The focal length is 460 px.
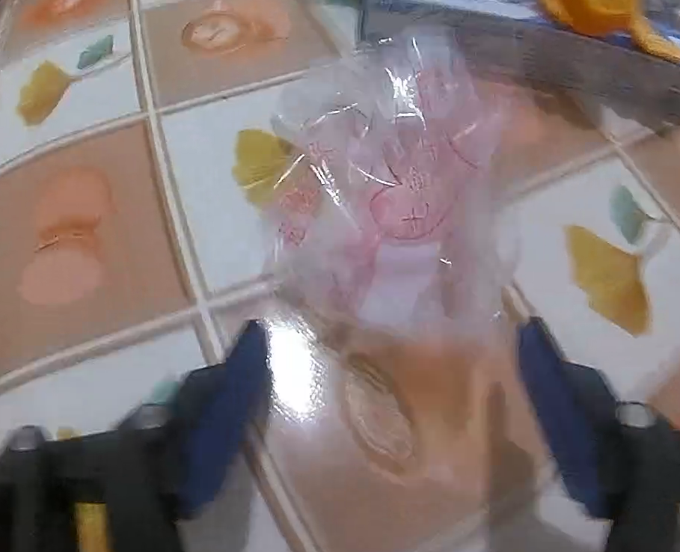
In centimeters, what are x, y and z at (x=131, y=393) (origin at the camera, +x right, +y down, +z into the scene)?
(-6.9, 4.0, 13.7)

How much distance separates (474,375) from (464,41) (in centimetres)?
16.2

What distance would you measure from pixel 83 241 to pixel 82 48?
0.136 meters

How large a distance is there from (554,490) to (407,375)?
0.065m

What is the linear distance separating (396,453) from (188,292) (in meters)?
0.087

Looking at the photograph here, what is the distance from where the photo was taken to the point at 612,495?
63 millimetres

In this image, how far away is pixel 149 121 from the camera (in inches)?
7.46

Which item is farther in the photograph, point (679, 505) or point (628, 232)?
point (628, 232)

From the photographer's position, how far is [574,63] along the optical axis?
201 millimetres

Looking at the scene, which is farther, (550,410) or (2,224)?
(2,224)

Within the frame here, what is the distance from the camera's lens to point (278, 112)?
0.196 meters

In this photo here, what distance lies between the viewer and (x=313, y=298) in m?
0.158

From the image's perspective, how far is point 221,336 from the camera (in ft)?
0.490

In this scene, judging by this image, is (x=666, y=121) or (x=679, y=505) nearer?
(x=679, y=505)

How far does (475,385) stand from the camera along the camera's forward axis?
14.7 centimetres

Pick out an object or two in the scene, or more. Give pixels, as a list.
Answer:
- clear bag (394, 183)

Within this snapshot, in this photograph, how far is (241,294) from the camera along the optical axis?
0.157 meters

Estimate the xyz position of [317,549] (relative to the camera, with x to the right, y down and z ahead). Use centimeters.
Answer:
(-0.9, 8.2, 12.1)
